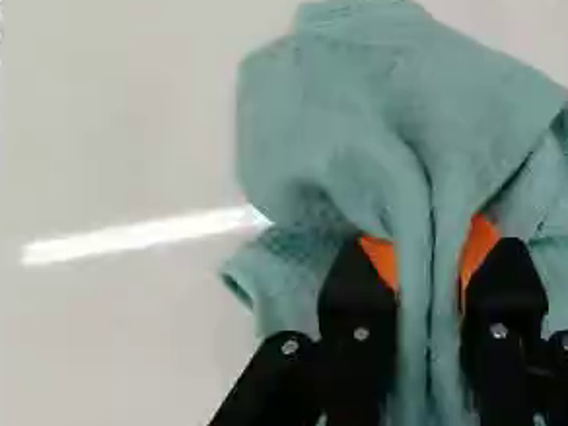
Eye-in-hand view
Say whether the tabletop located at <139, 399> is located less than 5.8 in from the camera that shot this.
no
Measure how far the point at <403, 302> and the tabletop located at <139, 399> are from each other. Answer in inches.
6.0 in
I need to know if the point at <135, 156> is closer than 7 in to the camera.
no
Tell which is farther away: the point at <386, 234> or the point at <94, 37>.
the point at <94, 37>
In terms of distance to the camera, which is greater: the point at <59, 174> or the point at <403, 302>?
the point at <59, 174>
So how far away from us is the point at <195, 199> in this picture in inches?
9.6 in
